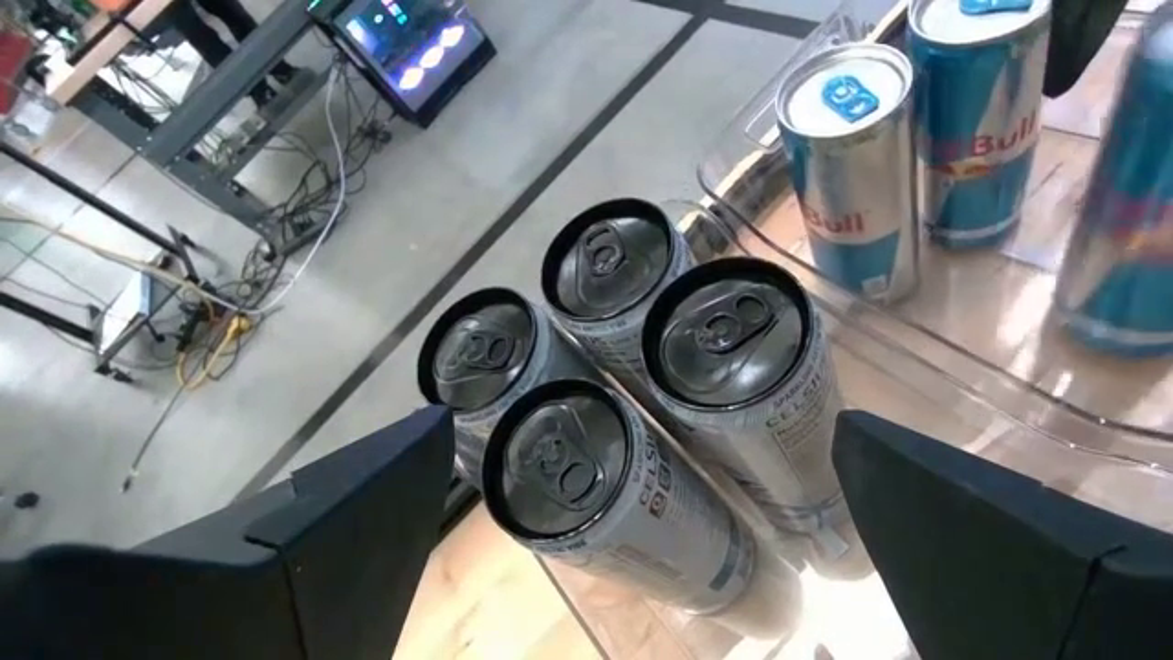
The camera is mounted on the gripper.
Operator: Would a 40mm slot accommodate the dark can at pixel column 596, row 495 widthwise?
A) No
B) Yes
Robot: A
